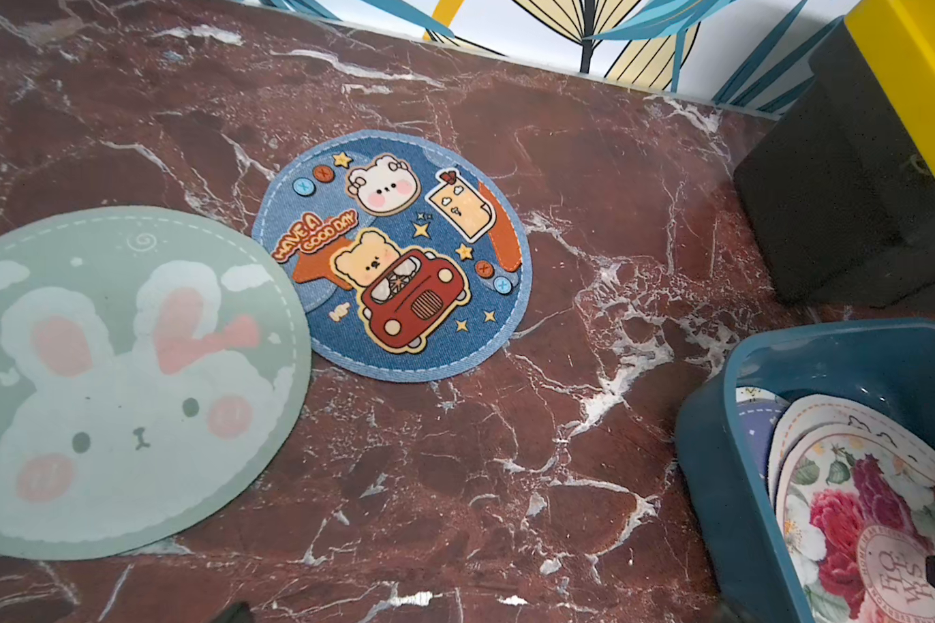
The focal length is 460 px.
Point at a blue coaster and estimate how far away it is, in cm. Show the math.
Location: (394, 235)
Edges: (337, 138), (463, 370)
Apparent size = √((463 - 337)² + (370 - 138)²) = 264 px
Real size ≈ 18.1 cm
Distance from the camera = focal length · real size / apparent size = 460 · 18.1 / 264 = 31.5 cm
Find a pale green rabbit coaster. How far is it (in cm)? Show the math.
Location: (94, 377)
Edges: (31, 225), (151, 541)
Apparent size = √((151 - 31)² + (541 - 225)²) = 338 px
Real size ≈ 17.4 cm
Distance from the camera = focal length · real size / apparent size = 460 · 17.4 / 338 = 23.7 cm
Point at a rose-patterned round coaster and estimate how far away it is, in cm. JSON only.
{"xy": [866, 514], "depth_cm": 29.7}
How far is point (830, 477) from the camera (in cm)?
30.1
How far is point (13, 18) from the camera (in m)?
0.290
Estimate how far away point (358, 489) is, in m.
0.244
